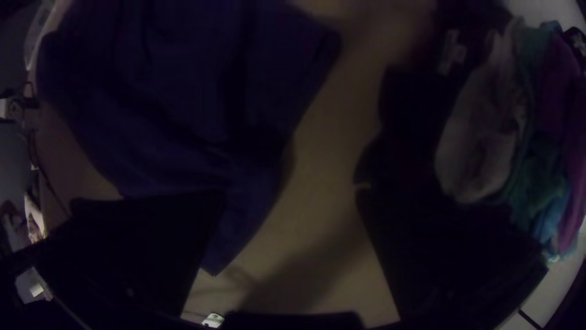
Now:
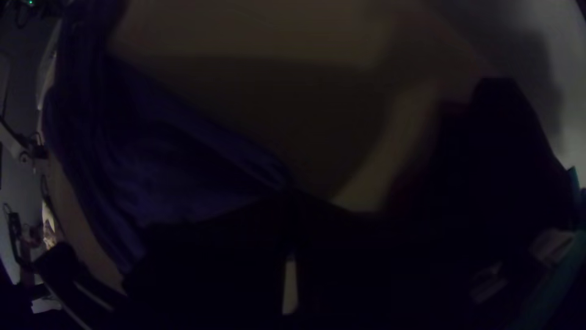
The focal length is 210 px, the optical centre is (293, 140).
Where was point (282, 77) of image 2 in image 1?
out of view
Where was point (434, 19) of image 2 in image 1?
out of view
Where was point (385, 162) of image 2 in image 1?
[405, 34]
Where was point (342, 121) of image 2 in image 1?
[374, 7]
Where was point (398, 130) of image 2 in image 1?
[409, 19]
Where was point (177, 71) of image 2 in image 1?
out of view
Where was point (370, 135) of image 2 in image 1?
[393, 18]
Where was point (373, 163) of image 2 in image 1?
[397, 34]
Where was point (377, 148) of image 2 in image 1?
[398, 26]
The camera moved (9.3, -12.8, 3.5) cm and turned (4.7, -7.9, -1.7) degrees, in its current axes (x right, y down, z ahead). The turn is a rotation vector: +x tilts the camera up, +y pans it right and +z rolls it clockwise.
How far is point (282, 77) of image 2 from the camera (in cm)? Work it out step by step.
In image 1: out of view, so can't triangulate
Estimated depth ≈ 17.9 cm
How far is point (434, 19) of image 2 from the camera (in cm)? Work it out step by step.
In image 1: out of view, so can't triangulate
Estimated depth ≈ 16.2 cm
